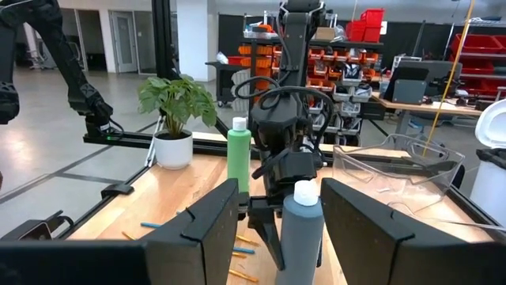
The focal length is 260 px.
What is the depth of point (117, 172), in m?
2.503
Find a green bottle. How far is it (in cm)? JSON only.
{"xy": [239, 134], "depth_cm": 51.8}
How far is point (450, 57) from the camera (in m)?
4.233
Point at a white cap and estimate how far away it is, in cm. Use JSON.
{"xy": [304, 193], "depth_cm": 28.0}
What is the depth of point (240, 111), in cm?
319.1
